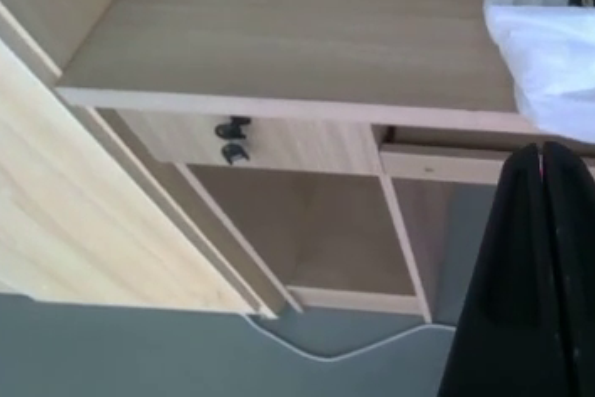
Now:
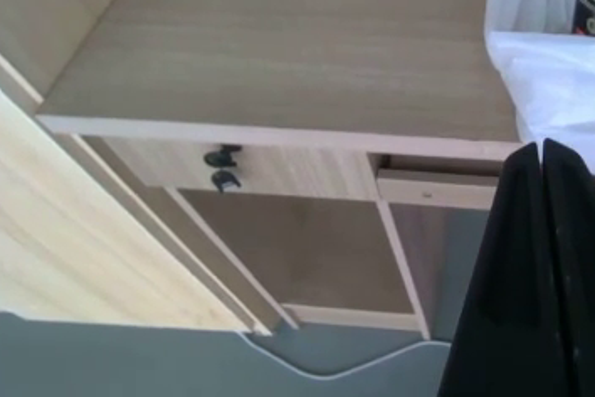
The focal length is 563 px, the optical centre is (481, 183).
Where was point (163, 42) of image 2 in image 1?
[176, 20]
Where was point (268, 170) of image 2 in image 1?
[275, 144]
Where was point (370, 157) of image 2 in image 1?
[374, 129]
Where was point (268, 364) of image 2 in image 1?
[273, 347]
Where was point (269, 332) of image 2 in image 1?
[274, 314]
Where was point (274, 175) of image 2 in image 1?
[281, 149]
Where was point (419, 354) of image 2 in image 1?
[421, 337]
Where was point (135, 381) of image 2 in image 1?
[143, 361]
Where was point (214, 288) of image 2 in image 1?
[221, 267]
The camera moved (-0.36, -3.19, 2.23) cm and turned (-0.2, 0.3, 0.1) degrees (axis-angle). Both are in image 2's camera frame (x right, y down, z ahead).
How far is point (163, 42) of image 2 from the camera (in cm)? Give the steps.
In image 1: (176, 20)
Lens distortion: small
With the camera's turn undone = (176, 20) rotated by (0.2, -0.3, -0.1) degrees = (172, 18)
Parallax in y = 18 - 42 = -24 px
Pixels from centre = 18 - 183 = -165 px
Depth = (focal length × move down - pixels from centre × move ahead) / parallax = (563 × (-3.19) - (-165) × 2.23) / (-24) = (-1795.97 - (-367.95)) / (-24) = -1428.02 / (-24) = 59.5 cm
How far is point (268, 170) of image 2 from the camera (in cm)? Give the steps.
In image 1: (275, 144)
Lens distortion: small
With the camera's turn undone = (275, 144) rotated by (0.2, -0.3, -0.1) degrees = (272, 142)
Parallax in y = 142 - 170 = -28 px
Pixels from centre = 142 - 183 = -41 px
Depth = (focal length × move down - pixels from centre × move ahead) / parallax = (563 × (-3.19) - (-41) × 2.23) / (-28) = (-1795.97 - (-91.43)) / (-28) = -1704.54 / (-28) = 60.9 cm
